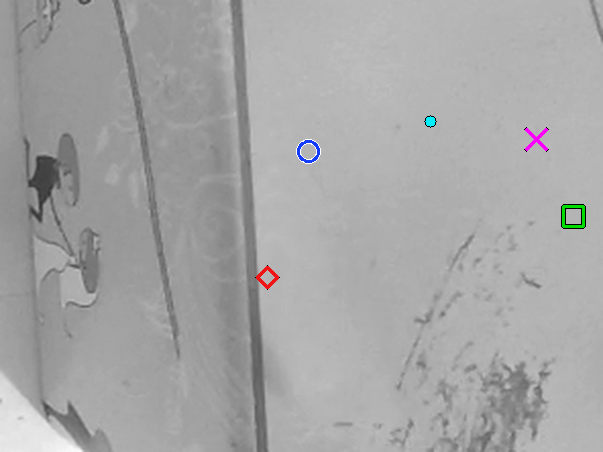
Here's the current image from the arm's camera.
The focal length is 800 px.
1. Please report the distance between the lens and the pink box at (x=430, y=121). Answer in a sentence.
The depth is 11.2 cm.
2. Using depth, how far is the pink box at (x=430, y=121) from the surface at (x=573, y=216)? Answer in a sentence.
It comes to 3.3 cm.
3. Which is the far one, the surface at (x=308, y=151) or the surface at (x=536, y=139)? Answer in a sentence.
The surface at (x=536, y=139) is more distant.
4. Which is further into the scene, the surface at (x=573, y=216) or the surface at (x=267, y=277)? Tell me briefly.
The surface at (x=573, y=216), I'd say.
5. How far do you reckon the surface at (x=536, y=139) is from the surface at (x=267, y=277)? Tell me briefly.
Approximately 5.2 cm.
